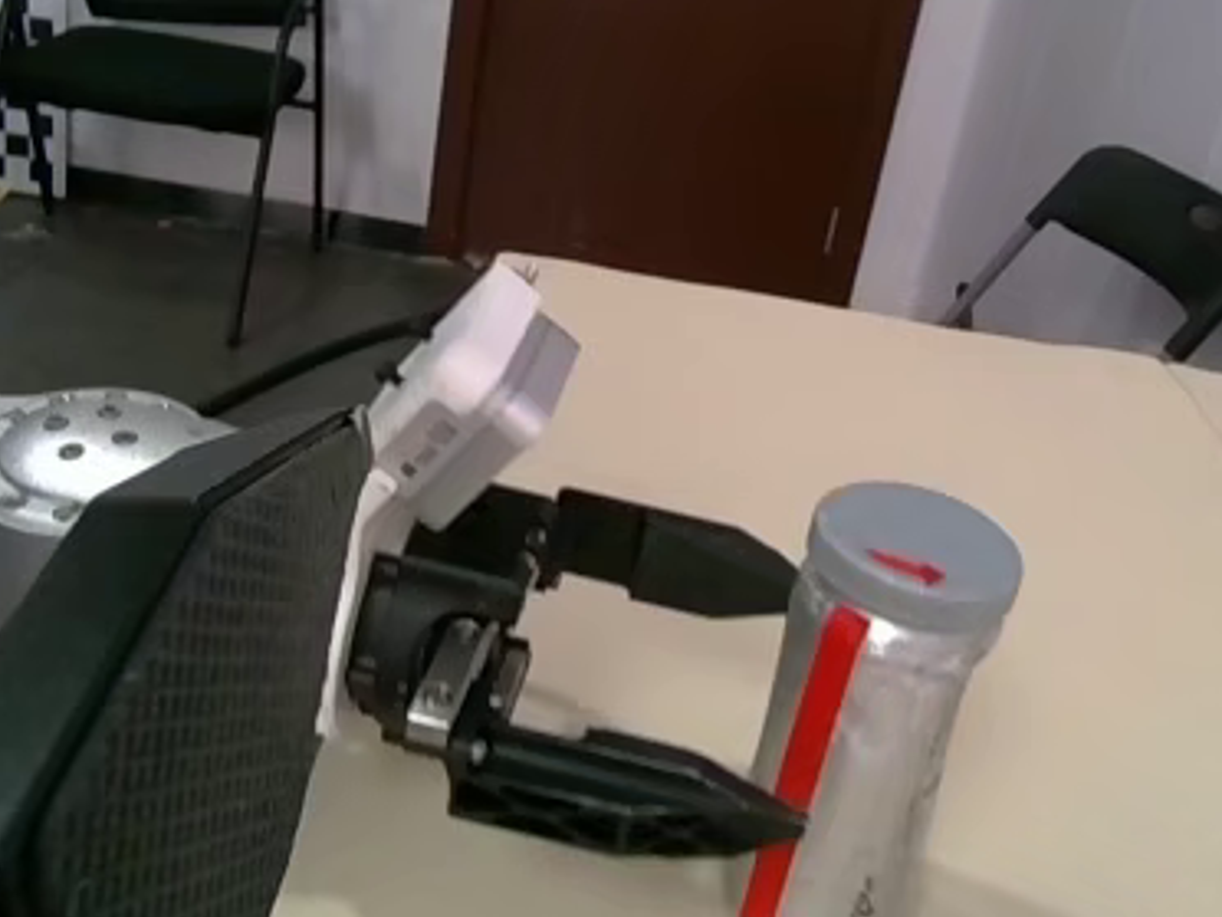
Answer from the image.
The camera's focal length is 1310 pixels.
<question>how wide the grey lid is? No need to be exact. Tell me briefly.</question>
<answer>The estimated width of the grey lid is 50 mm.</answer>
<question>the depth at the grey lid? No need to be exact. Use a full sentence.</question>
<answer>The distance from the camera to the grey lid comes out to 302 mm.</answer>
